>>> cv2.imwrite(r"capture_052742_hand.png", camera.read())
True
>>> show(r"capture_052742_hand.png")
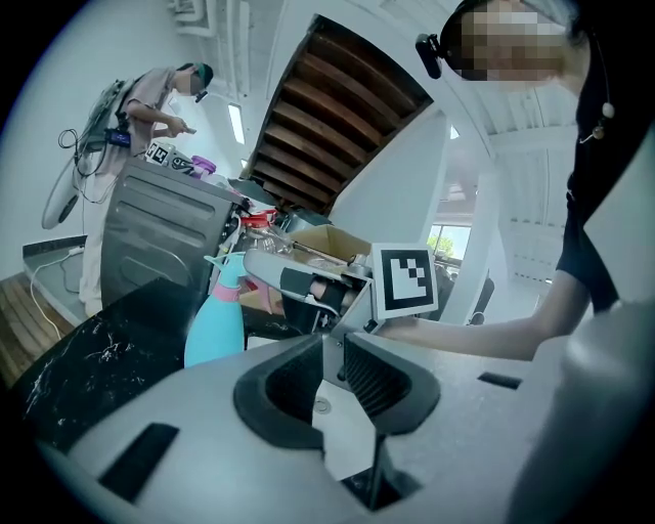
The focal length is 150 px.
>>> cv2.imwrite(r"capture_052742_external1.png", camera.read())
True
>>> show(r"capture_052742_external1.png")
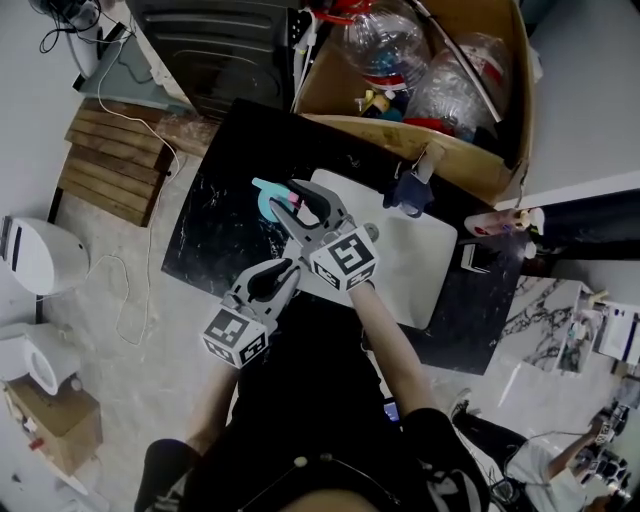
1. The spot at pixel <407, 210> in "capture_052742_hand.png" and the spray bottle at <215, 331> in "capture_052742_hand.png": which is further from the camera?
The spot at pixel <407, 210> in "capture_052742_hand.png" is more distant.
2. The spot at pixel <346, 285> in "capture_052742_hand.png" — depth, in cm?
That's 14.8 centimeters.
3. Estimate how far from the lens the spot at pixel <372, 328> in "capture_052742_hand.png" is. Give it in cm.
It's 12.1 centimeters away.
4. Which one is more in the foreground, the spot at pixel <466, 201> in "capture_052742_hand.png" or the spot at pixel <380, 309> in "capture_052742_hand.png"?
Should be the spot at pixel <380, 309> in "capture_052742_hand.png".
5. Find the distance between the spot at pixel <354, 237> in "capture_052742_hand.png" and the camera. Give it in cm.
Roughly 69.8 centimeters from the viewpoint.
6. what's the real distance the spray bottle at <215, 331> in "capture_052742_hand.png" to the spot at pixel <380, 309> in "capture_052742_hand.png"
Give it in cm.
About 16.3 centimeters, straight-line.
